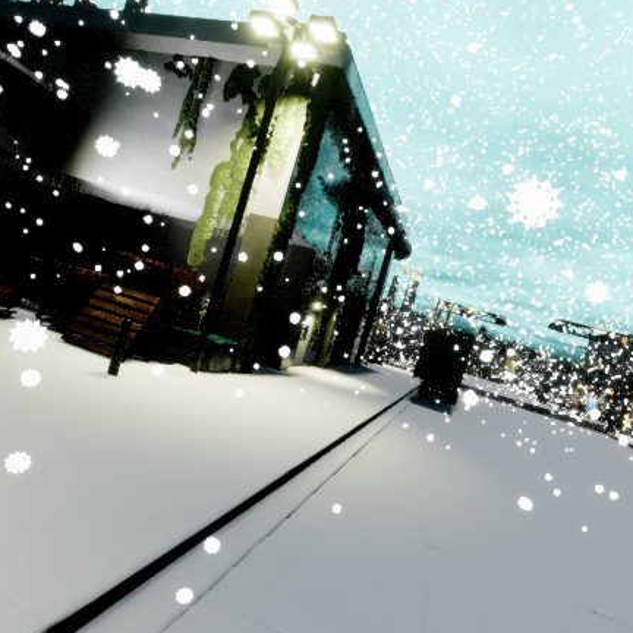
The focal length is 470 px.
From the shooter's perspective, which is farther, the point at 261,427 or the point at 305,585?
the point at 261,427

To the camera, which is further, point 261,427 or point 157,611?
point 261,427

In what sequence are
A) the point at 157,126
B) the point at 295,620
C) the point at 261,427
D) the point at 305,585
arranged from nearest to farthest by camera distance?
the point at 295,620
the point at 305,585
the point at 261,427
the point at 157,126

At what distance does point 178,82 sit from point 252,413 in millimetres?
12748

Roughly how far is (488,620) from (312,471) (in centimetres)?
355

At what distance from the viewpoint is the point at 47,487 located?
14.5ft

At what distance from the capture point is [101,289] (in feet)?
43.3

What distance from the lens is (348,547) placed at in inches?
217

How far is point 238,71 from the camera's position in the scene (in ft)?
52.1

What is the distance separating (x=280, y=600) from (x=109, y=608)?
4.85 feet

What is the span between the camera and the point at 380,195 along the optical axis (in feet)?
72.5

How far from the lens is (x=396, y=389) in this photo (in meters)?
24.6

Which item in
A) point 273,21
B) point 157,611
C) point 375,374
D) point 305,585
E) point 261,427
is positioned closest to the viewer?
point 157,611

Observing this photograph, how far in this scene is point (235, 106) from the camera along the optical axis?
52.0 ft

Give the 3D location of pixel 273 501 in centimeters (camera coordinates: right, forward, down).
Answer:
(-55, 604, 239)

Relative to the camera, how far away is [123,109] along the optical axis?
56.2 ft

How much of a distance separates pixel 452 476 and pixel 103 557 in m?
8.41

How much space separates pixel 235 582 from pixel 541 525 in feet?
22.2

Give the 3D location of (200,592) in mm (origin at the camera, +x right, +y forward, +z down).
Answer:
(-951, 3831, 2260)

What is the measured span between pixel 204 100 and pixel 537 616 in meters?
16.6

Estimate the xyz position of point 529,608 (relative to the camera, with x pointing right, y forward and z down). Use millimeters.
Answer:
(2422, 5251, 3317)

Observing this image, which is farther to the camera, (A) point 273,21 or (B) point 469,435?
(B) point 469,435

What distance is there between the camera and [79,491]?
14.9 feet
